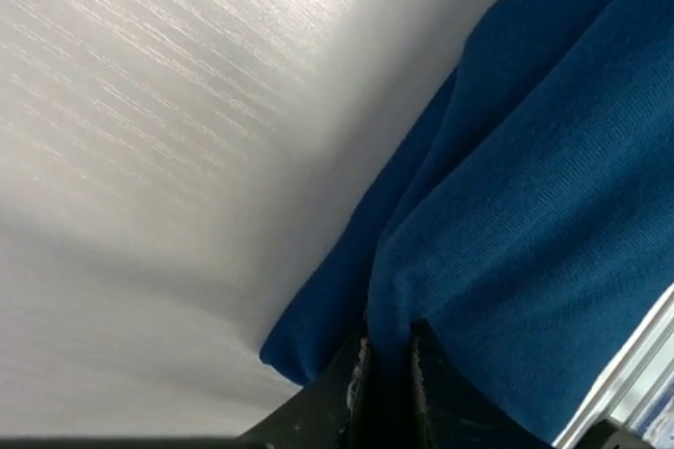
the navy cloth at <660, 56> side-to-side offset: Right by 6 centimetres.
depth of the navy cloth at <660, 56>: 14 centimetres.
